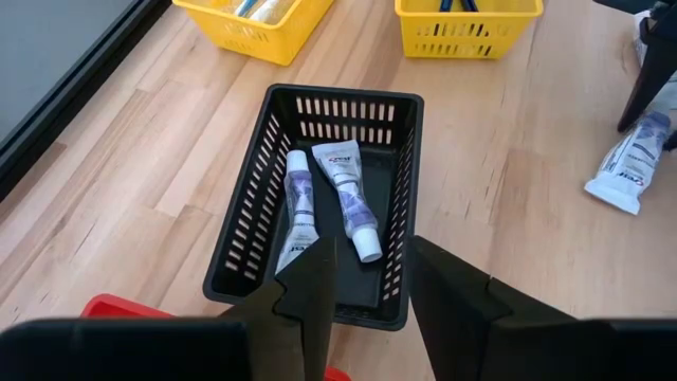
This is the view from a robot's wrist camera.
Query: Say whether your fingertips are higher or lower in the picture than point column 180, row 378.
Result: Higher
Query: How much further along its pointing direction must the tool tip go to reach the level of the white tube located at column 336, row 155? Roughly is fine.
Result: 162 mm
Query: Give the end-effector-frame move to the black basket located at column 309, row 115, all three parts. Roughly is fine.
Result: 35 mm left / 22 mm up / 172 mm forward
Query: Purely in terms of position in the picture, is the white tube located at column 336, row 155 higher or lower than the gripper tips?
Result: Higher
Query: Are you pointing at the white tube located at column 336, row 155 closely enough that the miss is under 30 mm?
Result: Yes
